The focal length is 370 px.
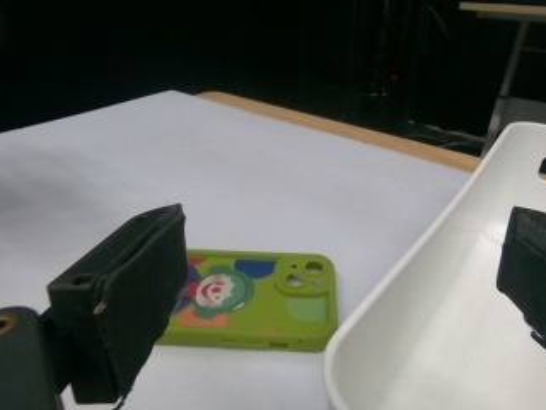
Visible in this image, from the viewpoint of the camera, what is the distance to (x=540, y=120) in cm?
140.5

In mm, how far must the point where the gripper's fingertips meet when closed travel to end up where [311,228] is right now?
211

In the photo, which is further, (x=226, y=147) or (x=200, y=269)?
(x=226, y=147)

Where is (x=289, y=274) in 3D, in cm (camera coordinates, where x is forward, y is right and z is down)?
(25.8, 1.2, 4.8)

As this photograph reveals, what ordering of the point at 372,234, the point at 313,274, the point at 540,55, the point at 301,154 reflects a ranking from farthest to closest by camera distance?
1. the point at 540,55
2. the point at 301,154
3. the point at 372,234
4. the point at 313,274

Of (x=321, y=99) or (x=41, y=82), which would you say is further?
(x=321, y=99)

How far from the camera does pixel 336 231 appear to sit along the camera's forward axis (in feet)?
1.033

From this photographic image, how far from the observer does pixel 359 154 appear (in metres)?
0.443

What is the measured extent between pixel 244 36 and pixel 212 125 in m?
1.176

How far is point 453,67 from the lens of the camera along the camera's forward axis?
188.9 cm

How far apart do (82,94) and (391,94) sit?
4.718 feet

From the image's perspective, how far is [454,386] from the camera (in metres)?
0.190

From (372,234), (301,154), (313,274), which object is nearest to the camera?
(313,274)

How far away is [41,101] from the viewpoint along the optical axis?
41.81 inches

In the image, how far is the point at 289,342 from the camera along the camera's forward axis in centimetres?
21.6

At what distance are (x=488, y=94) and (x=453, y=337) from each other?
2.050 metres

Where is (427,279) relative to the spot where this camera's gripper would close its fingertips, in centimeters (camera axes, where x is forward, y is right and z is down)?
(6.8, 5.9, 2.9)

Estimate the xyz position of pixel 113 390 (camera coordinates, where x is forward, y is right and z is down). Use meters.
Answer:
(0.071, -0.029, 0.034)

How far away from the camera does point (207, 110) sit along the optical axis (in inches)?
23.03

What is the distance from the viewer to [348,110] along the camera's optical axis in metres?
1.573

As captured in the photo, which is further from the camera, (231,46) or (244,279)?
(231,46)

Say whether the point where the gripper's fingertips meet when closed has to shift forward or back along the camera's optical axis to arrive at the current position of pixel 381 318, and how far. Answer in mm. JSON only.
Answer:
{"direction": "forward", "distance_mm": 24}

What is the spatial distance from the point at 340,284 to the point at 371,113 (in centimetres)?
173.7

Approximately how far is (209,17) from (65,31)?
588mm

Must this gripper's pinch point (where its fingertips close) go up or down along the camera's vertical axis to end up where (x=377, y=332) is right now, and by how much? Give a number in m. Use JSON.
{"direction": "down", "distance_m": 0.040}

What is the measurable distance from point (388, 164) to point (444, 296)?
211 mm

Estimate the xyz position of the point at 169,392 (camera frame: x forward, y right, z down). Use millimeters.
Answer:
(202, -54, 100)
